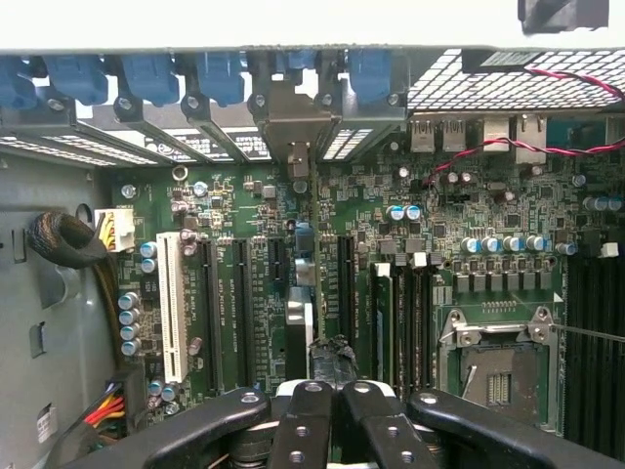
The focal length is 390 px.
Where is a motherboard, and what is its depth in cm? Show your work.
Position in the image: (394, 259)
Edge pixels: (119, 269), (566, 280)
Apparent size = √((566 - 119)² + (280 - 269)²) = 447 px
Actual size ≈ 27.3 cm
Depth = focal length · actual size / apparent size = 390 · 27.3 / 447 = 23.8 cm
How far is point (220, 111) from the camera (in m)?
0.120
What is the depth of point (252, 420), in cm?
9.1
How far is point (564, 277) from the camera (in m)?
0.238
